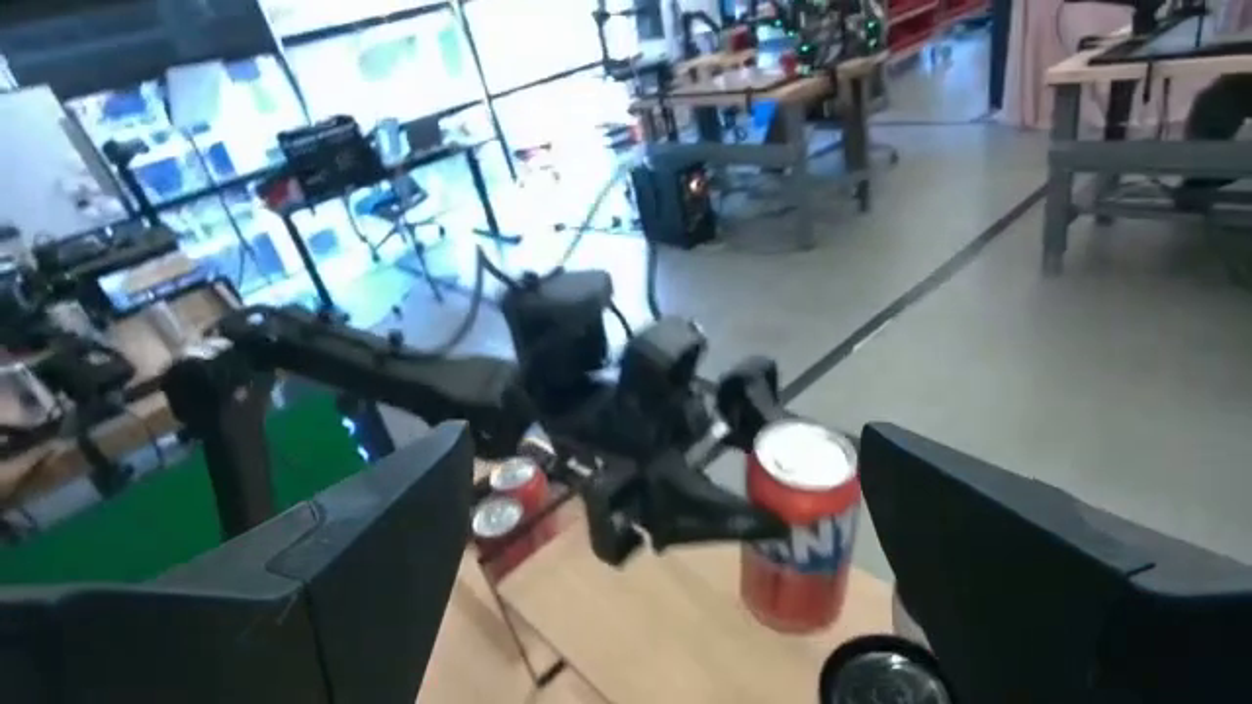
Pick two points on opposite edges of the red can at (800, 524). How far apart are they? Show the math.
Real size ≈ 12.7 cm
Opposite edges: (794, 632), (807, 422)
Size in pixels = √((807 - 794)² + (632 - 422)²) = 210 px
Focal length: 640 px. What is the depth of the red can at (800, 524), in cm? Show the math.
Distance from the camera = focal length × real size / size in pixels = 640 × 12.7 / 210 = 38.7 cm
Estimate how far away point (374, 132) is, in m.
4.076
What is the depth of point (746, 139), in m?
3.591
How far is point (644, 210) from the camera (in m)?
3.956
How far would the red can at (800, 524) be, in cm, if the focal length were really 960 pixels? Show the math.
Distance from the camera = focal length × real size / size in pixels = 960 × 12.7 / 210 = 58.1 cm
